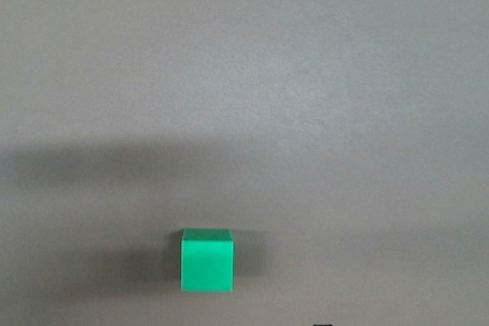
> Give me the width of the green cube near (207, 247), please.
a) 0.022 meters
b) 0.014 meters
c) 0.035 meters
c)
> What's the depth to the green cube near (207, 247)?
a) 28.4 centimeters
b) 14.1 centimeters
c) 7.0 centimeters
a)
